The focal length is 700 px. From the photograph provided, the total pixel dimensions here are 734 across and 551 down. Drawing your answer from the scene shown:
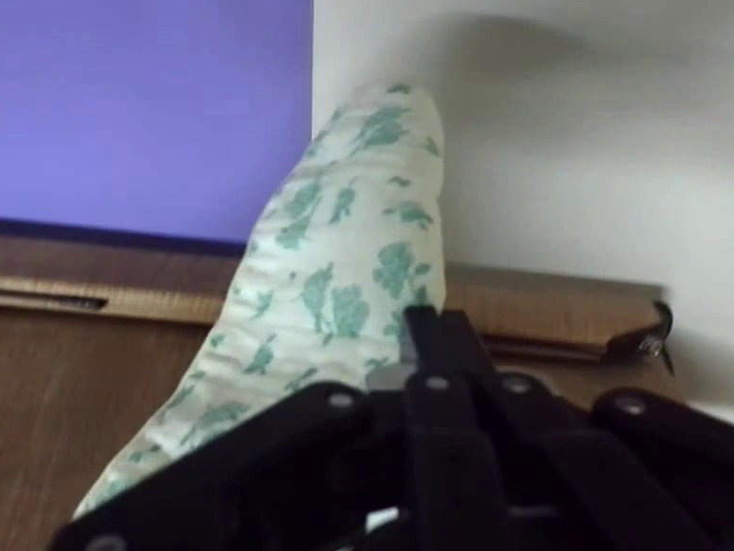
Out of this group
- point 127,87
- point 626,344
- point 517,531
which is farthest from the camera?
point 626,344

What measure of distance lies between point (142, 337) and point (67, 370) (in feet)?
0.119

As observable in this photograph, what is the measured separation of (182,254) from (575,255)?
208mm

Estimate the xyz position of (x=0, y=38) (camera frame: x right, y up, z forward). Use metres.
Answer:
(-0.172, 0.111, 0.315)

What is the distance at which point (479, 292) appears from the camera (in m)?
0.353

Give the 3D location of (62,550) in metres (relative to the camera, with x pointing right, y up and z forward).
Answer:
(-0.037, -0.033, 0.082)

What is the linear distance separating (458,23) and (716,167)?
0.155 m

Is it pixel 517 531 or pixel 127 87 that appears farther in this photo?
pixel 127 87

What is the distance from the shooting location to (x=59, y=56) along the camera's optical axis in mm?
320

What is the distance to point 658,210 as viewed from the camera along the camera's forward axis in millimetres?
378

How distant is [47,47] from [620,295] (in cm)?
30.9

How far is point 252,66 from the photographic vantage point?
0.332 m

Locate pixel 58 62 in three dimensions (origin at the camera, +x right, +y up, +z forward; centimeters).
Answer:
(-14.7, 10.1, 32.1)

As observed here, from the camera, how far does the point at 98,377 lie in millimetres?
294

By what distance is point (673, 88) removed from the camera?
35.8 centimetres

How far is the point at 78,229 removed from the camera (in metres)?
0.347

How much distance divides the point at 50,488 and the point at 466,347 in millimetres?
184

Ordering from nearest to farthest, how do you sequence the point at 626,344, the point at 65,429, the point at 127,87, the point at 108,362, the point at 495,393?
1. the point at 495,393
2. the point at 65,429
3. the point at 108,362
4. the point at 127,87
5. the point at 626,344

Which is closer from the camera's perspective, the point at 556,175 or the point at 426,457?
the point at 426,457

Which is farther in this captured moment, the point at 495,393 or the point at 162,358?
the point at 162,358

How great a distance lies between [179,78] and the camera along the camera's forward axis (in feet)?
1.083

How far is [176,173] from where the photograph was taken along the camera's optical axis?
1.129ft

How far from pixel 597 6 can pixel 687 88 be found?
6.3 centimetres
